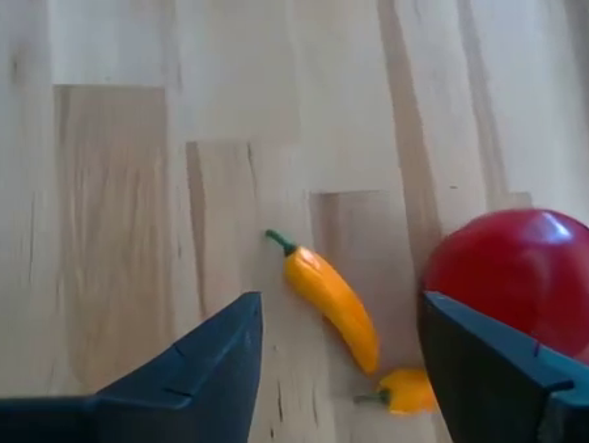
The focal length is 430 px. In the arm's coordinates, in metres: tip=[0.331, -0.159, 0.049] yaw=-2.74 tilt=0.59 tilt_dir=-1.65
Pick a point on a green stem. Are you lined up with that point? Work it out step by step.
Green stem: at (272, 235)
Where the gripper would land: (290, 308)
Error right in the image ≈ -0.008 m
Error up in the image ≈ 0.028 m
Image right, in the arm's axes = (cos(yaw), sin(yaw)) = (cos(-2.74), sin(-2.74)) = (-0.920, -0.391)
Image up, in the arm's axes = (-sin(yaw), cos(yaw)) = (0.391, -0.920)
Move = error right × image right + error up × image up = -0.008 × (-0.920, -0.391) + 0.028 × (0.391, -0.920) = (0.018, -0.023) m
Goal = tip + move = (0.331, -0.159) + (0.018, -0.023) = (0.349, -0.182) m
Distance to move = √(0.018² + (-0.023)²) = 0.029 m
Lined up (within 0.02 m)? 0.029 ≥ 0.02, so no
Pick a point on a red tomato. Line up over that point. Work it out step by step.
Red tomato: at (526, 266)
Where the gripper would land: (290, 308)
Error right in the image ≈ 0.067 m
Error up in the image ≈ 0.014 m
Image right, in the arm's axes = (cos(yaw), sin(yaw)) = (cos(-2.74), sin(-2.74)) = (-0.920, -0.391)
Image up, in the arm's axes = (-sin(yaw), cos(yaw)) = (0.391, -0.920)
Move = error right × image right + error up × image up = 0.067 × (-0.920, -0.391) + 0.014 × (0.391, -0.920) = (-0.056, -0.039) m
Goal = tip + move = (0.331, -0.159) + (-0.056, -0.039) = (0.275, -0.198) m
Distance to move = √((-0.056)² + (-0.039)²) = 0.068 m
Lined up before moving (within 0.02 m)? 0.068 ≥ 0.02, so no
